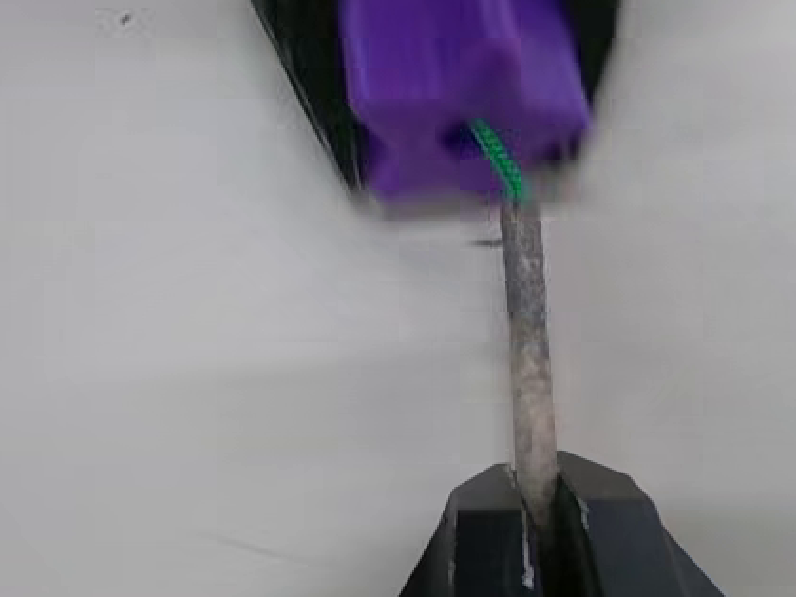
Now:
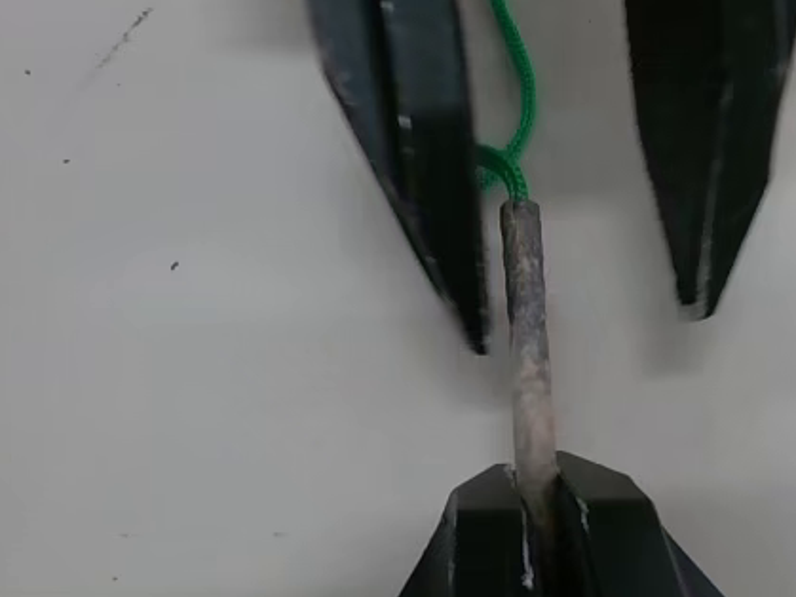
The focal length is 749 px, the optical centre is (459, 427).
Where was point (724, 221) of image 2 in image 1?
moved
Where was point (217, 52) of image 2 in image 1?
out of view
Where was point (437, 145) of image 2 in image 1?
moved
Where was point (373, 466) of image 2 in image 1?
[328, 231]
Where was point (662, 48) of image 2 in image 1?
out of view
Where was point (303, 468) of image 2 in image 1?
[260, 235]
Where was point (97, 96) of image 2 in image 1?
out of view
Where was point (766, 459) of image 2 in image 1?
[706, 218]
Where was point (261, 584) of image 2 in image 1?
[221, 339]
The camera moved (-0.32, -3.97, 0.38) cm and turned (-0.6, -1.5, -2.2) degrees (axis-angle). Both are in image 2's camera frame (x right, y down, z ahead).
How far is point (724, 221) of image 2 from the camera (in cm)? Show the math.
In image 1: it moved, so can't triangulate
Depth ≈ 9.0 cm
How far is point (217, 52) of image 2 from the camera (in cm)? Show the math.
In image 1: out of view, so can't triangulate
Depth ≈ 13.7 cm
